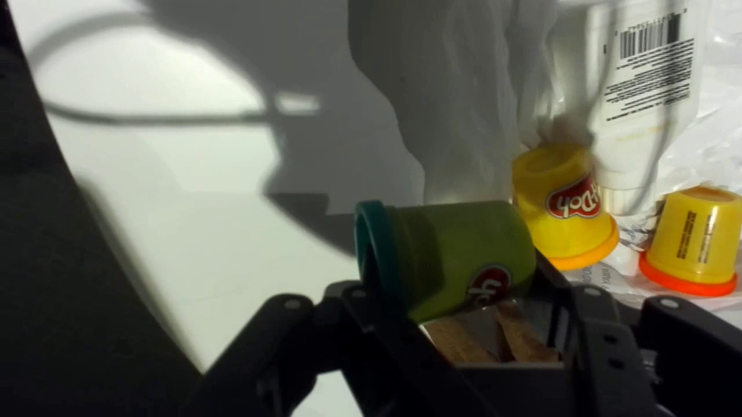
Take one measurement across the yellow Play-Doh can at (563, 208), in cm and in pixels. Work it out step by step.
Real span ≈ 6.9 cm
Edge pixels: (540, 145), (584, 266)
Apparent span = sqrt((584 - 540)^2 + (266 - 145)^2) = 129 px
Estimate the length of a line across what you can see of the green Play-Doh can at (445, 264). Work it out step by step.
Real span ≈ 3.7 cm
Edge pixels: (445, 204), (445, 316)
Apparent span = 316 - 204 = 112 px
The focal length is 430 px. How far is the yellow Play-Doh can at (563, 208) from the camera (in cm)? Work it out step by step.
Distance from the camera = focal length * real span / apparent span = 430 * 6.9 / 129 = 23.0 cm
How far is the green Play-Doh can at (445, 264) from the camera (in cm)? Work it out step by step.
Distance from the camera = focal length * real span / apparent span = 430 * 3.7 / 112 = 14.2 cm
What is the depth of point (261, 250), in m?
0.251
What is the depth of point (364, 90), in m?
0.215
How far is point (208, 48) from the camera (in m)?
0.194
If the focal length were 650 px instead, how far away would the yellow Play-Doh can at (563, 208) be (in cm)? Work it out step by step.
Distance from the camera = focal length * real span / apparent span = 650 * 6.9 / 129 = 34.8 cm
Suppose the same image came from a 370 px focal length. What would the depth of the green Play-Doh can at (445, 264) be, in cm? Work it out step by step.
Distance from the camera = focal length * real span / apparent span = 370 * 3.7 / 112 = 12.2 cm
